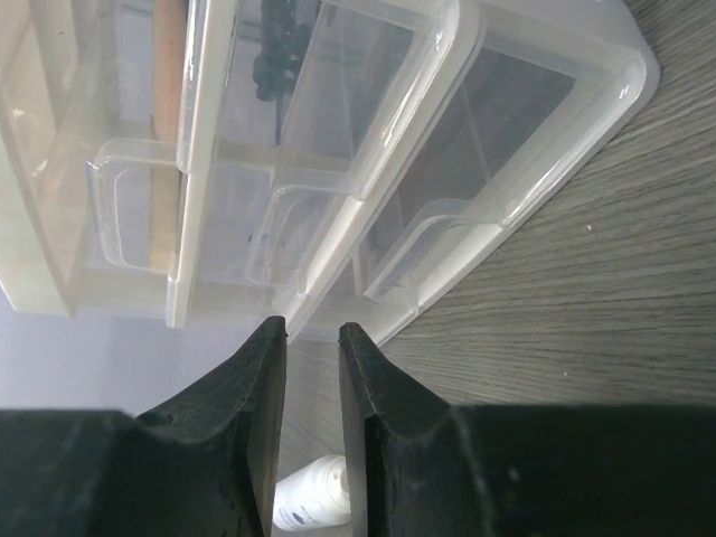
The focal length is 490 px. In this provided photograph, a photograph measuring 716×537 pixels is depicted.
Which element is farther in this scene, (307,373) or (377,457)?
(307,373)

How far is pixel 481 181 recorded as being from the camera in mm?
205

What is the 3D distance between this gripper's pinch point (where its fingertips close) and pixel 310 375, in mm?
359

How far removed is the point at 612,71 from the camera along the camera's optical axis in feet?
0.504

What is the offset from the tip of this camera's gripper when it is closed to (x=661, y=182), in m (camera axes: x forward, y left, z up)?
(0.006, -0.107, 0.046)

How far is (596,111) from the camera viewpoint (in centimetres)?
17.2

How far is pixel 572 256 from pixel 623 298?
0.028m

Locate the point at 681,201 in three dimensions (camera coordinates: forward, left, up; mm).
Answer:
(148, -94, 19)

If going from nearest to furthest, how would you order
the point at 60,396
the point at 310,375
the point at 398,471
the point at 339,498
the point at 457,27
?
the point at 398,471
the point at 457,27
the point at 339,498
the point at 310,375
the point at 60,396

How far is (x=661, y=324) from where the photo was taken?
0.148 m

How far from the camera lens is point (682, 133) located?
15.0 cm

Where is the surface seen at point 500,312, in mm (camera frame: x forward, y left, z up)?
(219, -62, -20)

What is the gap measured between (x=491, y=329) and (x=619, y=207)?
0.078 metres

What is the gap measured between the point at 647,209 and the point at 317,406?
14.19 inches

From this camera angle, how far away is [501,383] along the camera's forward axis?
8.34 inches

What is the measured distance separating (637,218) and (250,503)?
0.479ft

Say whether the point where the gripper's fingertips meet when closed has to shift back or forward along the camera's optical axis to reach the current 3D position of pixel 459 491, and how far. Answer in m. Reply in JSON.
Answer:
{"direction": "back", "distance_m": 0.111}

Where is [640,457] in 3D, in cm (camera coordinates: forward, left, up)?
(3.3, -1.9, -1.3)

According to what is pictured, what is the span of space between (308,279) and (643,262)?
4.76 inches

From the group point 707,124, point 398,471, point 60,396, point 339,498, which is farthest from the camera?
point 60,396

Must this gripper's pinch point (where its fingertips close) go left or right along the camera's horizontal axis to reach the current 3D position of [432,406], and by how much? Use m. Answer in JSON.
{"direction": "right", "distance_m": 0.027}

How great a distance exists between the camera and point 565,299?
7.28 inches

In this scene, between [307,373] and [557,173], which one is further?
[307,373]

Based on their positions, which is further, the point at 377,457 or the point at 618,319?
the point at 618,319

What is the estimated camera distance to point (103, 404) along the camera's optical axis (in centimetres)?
63.6

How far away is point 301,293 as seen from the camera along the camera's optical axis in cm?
21.1
